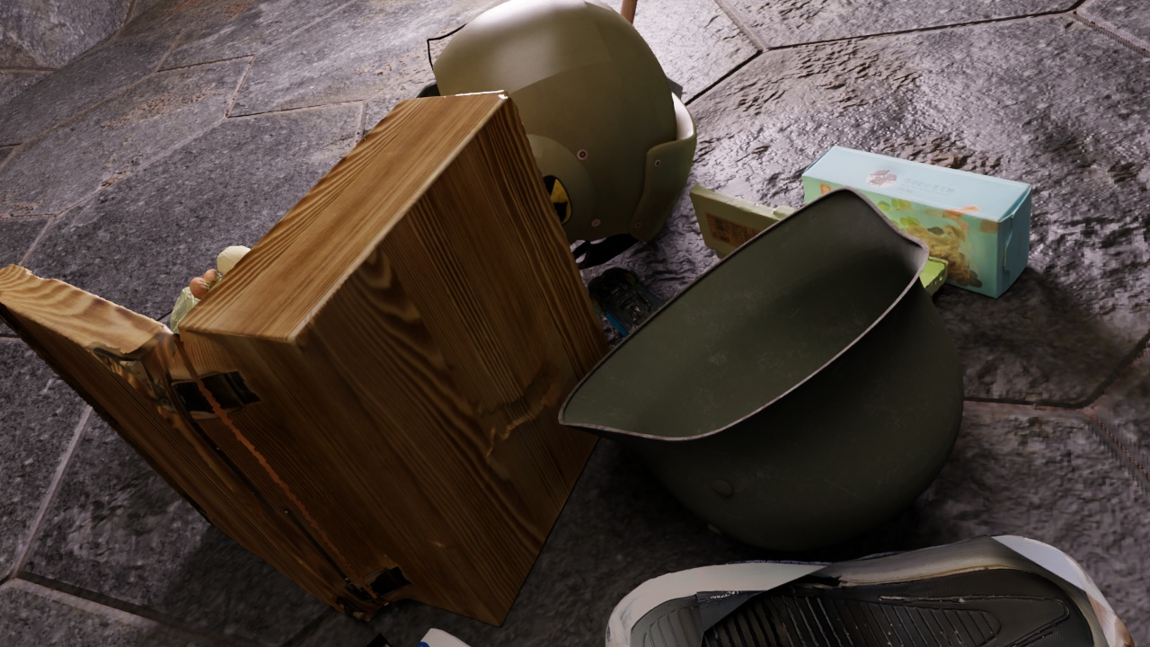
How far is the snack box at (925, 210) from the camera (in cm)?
66.7
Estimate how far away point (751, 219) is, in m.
0.622
